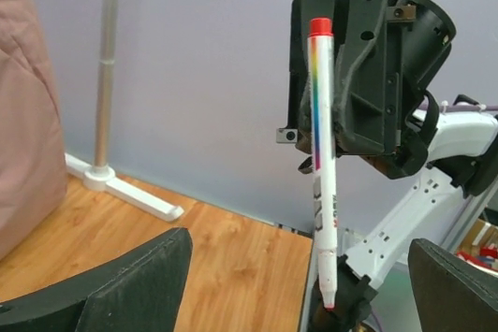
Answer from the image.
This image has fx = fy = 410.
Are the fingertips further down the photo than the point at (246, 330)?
no
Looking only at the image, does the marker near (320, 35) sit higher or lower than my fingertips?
higher
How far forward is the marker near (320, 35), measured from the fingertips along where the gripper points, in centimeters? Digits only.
7.8
